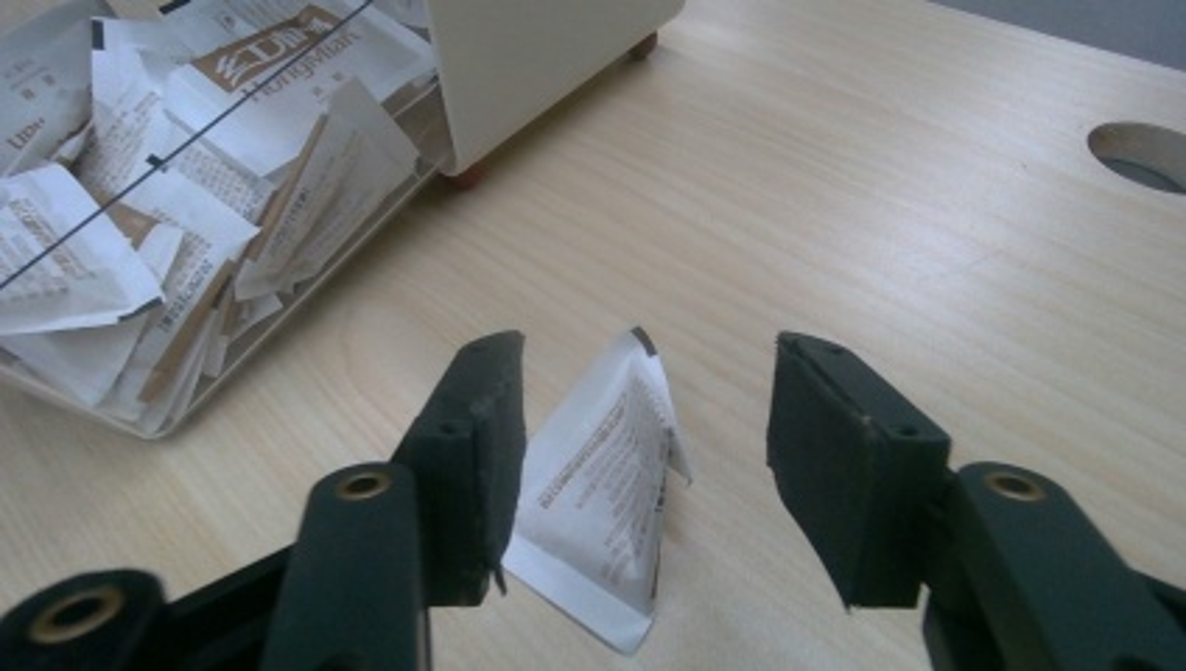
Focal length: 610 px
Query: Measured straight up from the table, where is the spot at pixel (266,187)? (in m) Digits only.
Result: 0.045
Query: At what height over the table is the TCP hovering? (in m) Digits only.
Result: 0.055
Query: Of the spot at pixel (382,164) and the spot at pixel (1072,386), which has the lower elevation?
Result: spot at pixel (1072,386)
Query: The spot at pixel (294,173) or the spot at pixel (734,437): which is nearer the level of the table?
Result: spot at pixel (734,437)
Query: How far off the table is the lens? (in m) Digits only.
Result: 0.147
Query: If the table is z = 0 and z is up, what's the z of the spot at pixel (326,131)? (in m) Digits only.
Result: 0.055
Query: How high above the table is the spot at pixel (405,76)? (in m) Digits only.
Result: 0.053
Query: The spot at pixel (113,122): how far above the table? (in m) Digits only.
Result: 0.046
